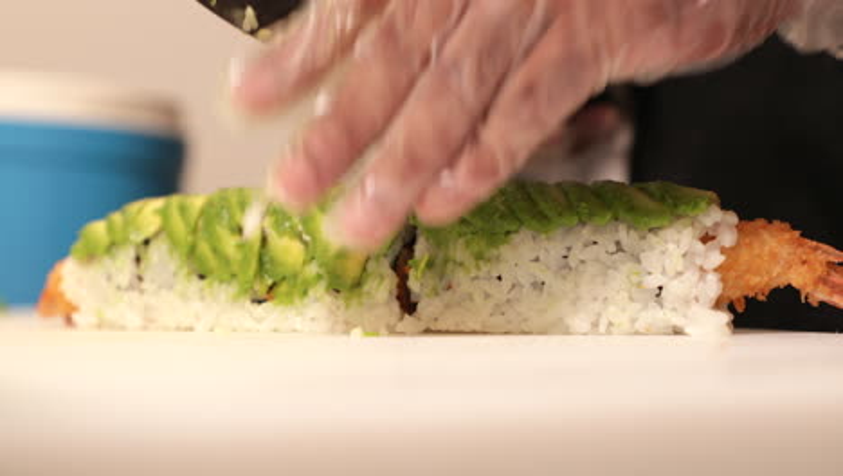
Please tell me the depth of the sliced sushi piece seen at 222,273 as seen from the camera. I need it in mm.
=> 419 mm.
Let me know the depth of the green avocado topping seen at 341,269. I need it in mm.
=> That's 399 mm.
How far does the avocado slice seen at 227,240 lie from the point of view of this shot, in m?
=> Close to 0.417 m.
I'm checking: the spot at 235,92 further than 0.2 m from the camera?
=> Yes.
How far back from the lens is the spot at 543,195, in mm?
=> Looks like 400 mm.
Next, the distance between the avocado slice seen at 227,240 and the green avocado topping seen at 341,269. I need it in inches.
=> Around 1.6 in.
